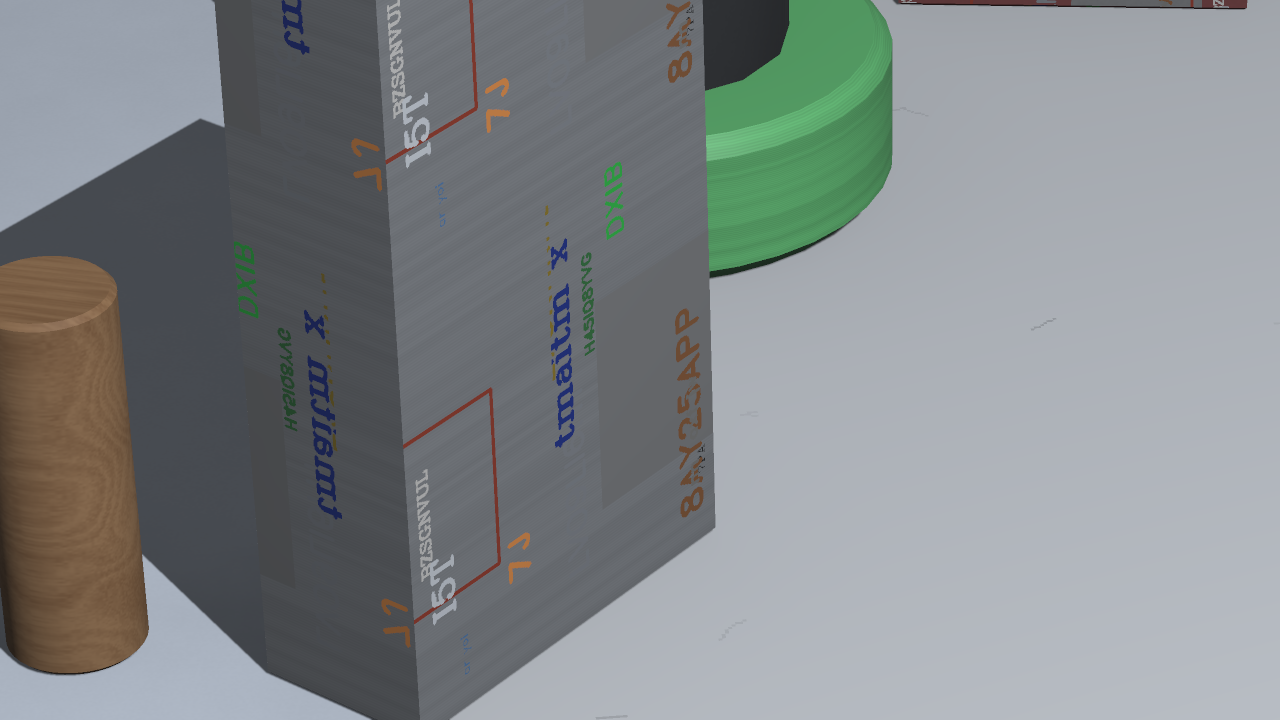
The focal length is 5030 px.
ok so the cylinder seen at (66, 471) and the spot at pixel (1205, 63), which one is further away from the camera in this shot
Between the cylinder seen at (66, 471) and the spot at pixel (1205, 63), the more distant from the lens is the spot at pixel (1205, 63).

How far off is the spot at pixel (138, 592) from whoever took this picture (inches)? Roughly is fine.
Along the camera's viewing axis, the spot at pixel (138, 592) is 38 inches out.

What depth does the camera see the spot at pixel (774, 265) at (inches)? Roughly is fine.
From where the picture was taken, the spot at pixel (774, 265) is about 43 inches away.

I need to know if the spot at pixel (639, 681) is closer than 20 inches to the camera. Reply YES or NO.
NO.

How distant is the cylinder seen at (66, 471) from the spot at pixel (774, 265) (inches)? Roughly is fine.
The estimated distance from the cylinder seen at (66, 471) to the spot at pixel (774, 265) is 8 inches.

